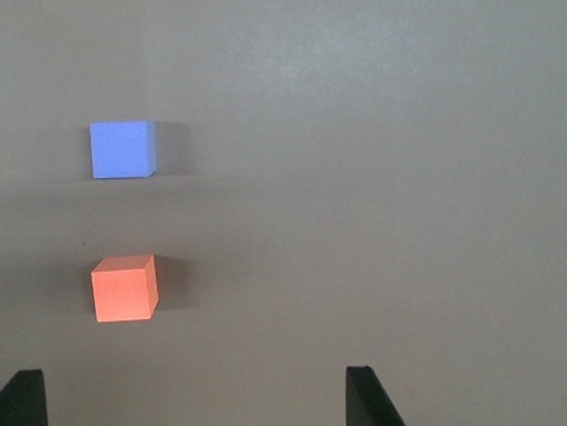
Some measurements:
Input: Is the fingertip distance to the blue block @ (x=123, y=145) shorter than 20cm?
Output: nope
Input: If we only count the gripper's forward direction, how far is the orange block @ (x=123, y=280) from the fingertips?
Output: ~40.8cm
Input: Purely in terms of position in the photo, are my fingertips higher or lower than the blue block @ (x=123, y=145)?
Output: lower
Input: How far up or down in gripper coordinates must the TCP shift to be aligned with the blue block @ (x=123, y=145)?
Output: 6.3cm up
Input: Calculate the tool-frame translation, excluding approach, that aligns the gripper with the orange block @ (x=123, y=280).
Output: 10.6cm left and 8.9cm down
